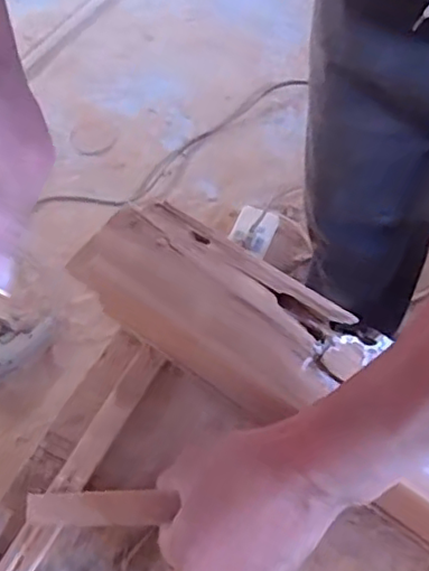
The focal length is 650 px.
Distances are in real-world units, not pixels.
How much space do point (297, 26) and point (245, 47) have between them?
13.5cm

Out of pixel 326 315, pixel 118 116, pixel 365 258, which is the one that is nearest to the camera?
pixel 326 315

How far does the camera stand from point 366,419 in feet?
1.014

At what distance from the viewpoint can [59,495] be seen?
1.431 ft

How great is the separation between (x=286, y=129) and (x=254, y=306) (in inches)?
44.72

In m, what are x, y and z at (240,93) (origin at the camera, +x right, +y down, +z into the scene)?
(0.056, -0.436, 1.541)

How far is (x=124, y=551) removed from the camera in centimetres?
42.7

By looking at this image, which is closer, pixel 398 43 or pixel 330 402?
pixel 330 402

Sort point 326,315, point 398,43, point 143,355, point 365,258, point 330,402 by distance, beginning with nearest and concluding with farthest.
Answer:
point 330,402 → point 326,315 → point 143,355 → point 398,43 → point 365,258

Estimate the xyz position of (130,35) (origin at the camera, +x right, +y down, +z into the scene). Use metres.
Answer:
(-0.204, -0.596, 1.604)

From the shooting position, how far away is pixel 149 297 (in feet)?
1.396

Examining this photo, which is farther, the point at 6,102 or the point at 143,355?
the point at 143,355

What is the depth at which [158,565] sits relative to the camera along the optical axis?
42.3 centimetres

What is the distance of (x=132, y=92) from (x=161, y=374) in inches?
45.57

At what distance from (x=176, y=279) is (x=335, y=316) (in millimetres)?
106

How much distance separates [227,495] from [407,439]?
0.101 metres

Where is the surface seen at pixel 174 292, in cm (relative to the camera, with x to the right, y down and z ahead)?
(-2.7, 0.5, 42.6)

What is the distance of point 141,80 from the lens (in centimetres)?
153.1

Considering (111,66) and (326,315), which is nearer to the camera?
(326,315)

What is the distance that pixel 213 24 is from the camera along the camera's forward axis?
166.6 centimetres

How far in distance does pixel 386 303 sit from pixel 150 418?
0.606 m

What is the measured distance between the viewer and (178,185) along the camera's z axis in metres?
1.406

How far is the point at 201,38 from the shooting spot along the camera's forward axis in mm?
1635
